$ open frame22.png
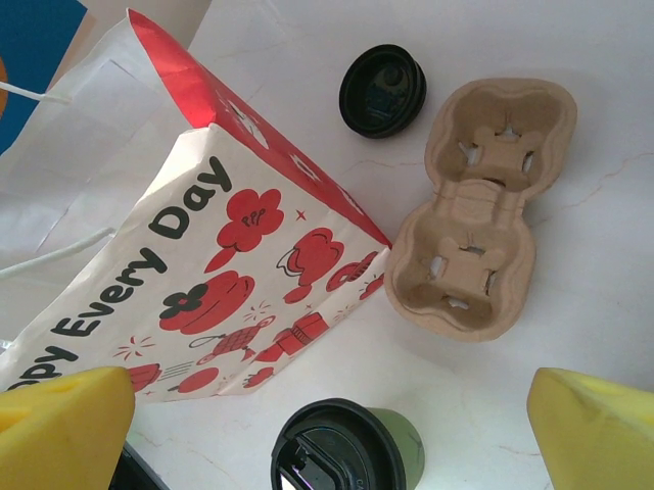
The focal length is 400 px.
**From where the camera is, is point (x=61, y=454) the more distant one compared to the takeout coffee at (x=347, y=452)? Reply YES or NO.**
NO

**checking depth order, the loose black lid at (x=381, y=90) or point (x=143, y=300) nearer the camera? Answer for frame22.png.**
Between the loose black lid at (x=381, y=90) and point (x=143, y=300), the one that comes first in depth is point (x=143, y=300).

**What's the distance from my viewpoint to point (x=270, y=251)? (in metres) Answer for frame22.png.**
The z-distance from the camera to point (x=270, y=251) is 0.233 m.

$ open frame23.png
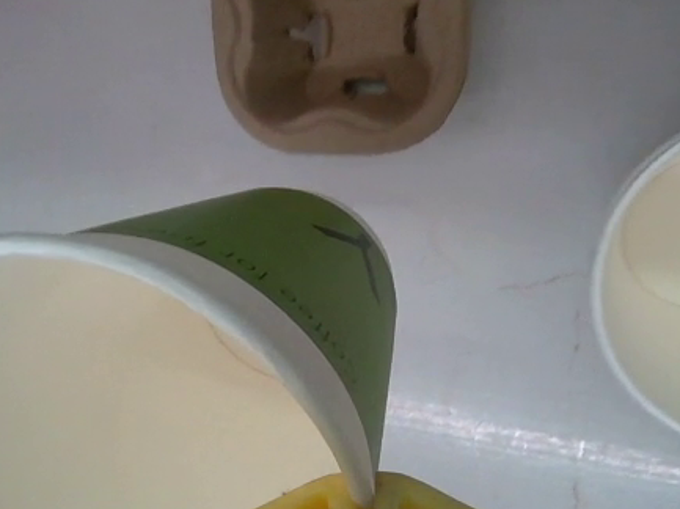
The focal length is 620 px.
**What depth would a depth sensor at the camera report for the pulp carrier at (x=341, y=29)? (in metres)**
As far as I can tell, the pulp carrier at (x=341, y=29) is 0.293 m from the camera.

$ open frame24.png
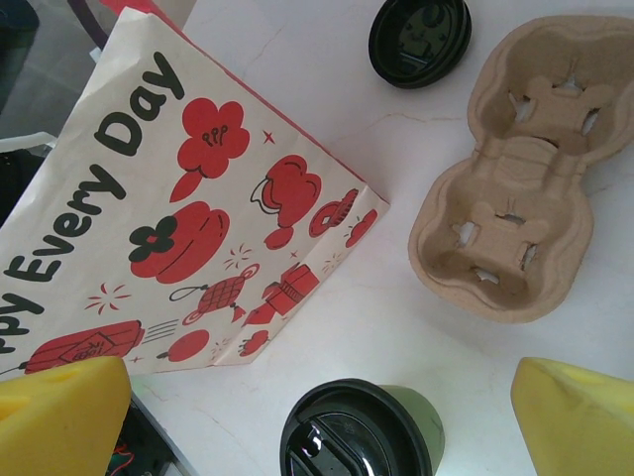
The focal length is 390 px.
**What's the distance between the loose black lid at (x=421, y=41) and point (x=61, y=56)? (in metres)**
Taking depth into account, the loose black lid at (x=421, y=41) and point (x=61, y=56) are 0.495 m apart.

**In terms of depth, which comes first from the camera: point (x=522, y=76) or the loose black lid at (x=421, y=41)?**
Out of point (x=522, y=76) and the loose black lid at (x=421, y=41), closest to the camera is point (x=522, y=76).

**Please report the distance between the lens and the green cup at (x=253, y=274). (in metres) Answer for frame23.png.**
Along the camera's viewing axis, the green cup at (x=253, y=274) is 0.089 m out.

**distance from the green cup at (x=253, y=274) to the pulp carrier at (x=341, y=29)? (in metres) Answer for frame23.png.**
The direct distance between the green cup at (x=253, y=274) and the pulp carrier at (x=341, y=29) works out to 0.231 m.

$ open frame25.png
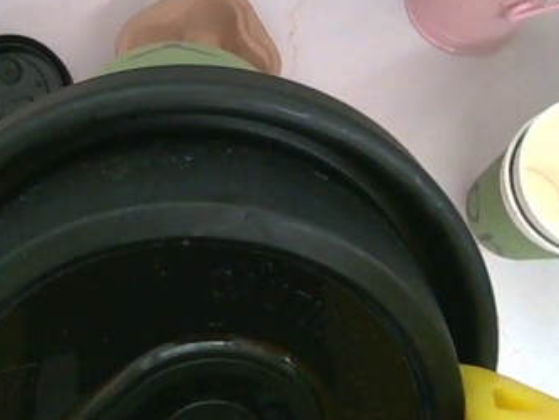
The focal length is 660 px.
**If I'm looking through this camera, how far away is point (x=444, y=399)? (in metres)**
Seen from the camera, point (x=444, y=399) lies at a depth of 0.084 m.

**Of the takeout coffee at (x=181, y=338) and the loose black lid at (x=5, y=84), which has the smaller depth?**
From the camera's viewpoint, the closer of the takeout coffee at (x=181, y=338) and the loose black lid at (x=5, y=84) is the takeout coffee.

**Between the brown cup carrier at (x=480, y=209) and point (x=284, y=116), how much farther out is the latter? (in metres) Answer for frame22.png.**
The distance from the camera to point (x=284, y=116) exceeds that to the brown cup carrier at (x=480, y=209) by 0.200 m.

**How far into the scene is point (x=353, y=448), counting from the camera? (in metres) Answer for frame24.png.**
The distance between the lens and point (x=353, y=448) is 0.202 m.

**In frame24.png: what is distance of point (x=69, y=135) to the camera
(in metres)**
The distance between the lens and point (x=69, y=135) is 0.152 m.

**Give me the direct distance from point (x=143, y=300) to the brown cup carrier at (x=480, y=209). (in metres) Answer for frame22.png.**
Measured point to point, point (x=143, y=300) and the brown cup carrier at (x=480, y=209) are 0.243 m apart.

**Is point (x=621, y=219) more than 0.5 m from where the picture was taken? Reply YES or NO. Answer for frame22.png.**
NO

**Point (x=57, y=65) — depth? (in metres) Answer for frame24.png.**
The camera sees point (x=57, y=65) at a depth of 0.541 m.

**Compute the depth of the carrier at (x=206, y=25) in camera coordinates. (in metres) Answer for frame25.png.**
The distance from the camera to the carrier at (x=206, y=25) is 0.477 m.

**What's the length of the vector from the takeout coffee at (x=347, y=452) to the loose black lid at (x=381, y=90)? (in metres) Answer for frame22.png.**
Measured in 3D, the distance from the takeout coffee at (x=347, y=452) to the loose black lid at (x=381, y=90) is 0.342 m.

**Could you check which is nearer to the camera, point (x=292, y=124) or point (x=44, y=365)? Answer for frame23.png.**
Measured from the camera, the closer of point (x=292, y=124) and point (x=44, y=365) is point (x=44, y=365).

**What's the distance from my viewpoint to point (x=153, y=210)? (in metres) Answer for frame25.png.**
The camera is separated from point (x=153, y=210) by 0.068 m.

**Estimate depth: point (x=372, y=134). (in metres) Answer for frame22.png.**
Point (x=372, y=134) sits 0.406 m from the camera.

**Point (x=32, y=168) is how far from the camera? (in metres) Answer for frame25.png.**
Point (x=32, y=168) appears at a camera distance of 0.080 m.

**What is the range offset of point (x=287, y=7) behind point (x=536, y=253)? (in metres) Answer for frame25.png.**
The distance from the camera to point (x=287, y=7) exceeds that to point (x=536, y=253) by 0.100 m.

